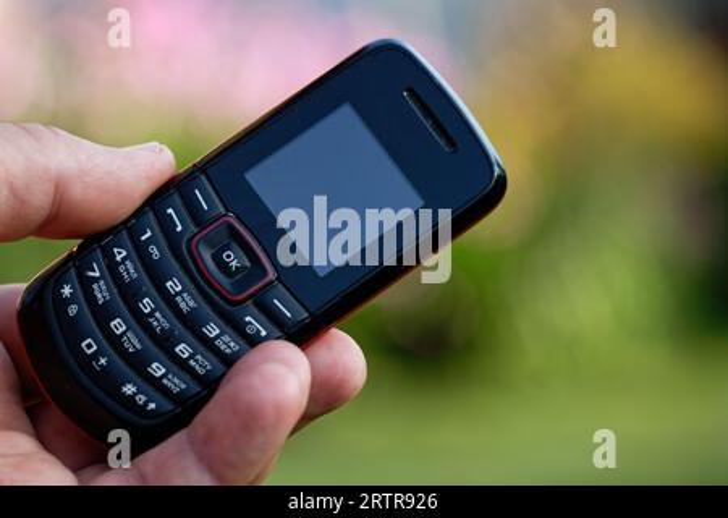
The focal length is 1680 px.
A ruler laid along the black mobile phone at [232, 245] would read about 11 centimeters.
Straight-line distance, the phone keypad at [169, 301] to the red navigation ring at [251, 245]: 2 centimeters.
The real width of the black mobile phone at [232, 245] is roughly 4 centimeters.
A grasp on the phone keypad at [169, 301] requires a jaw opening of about 4 centimeters.
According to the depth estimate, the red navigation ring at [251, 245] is 36 centimeters from the camera.
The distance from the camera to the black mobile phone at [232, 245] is 36 centimeters.
